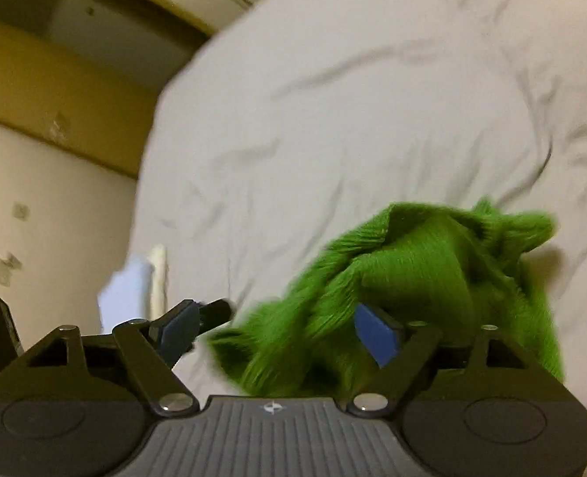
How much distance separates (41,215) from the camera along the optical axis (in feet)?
4.633

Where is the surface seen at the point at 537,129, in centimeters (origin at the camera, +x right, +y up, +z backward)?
(33.7, 14.6, -34.1)

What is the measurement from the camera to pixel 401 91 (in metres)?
0.515

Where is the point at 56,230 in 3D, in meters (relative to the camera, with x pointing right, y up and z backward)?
(-1.294, 0.037, -1.457)

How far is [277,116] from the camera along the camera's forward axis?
72.3cm

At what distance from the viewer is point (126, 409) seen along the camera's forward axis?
5.0 cm

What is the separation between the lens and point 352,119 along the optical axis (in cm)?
57.8

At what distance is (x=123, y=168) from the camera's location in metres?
1.836

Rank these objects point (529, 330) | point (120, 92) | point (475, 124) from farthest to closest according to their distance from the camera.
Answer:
point (120, 92)
point (475, 124)
point (529, 330)

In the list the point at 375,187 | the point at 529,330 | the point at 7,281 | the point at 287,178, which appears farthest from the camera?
the point at 7,281

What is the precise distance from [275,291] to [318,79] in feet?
1.506

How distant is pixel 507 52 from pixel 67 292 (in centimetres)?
192.0

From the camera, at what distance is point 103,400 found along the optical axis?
5.1cm

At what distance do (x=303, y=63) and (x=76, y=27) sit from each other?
3.170m

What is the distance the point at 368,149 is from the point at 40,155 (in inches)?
75.57

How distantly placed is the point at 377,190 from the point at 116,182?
1.843m

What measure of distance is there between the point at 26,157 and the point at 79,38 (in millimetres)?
1933

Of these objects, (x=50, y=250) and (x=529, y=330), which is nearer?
(x=529, y=330)

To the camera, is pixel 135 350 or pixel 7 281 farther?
pixel 7 281

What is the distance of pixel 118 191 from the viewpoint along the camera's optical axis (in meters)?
1.829

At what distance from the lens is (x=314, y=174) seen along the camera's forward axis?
60.8 cm

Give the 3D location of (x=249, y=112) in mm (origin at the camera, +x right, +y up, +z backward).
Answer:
(-113, 326, -803)
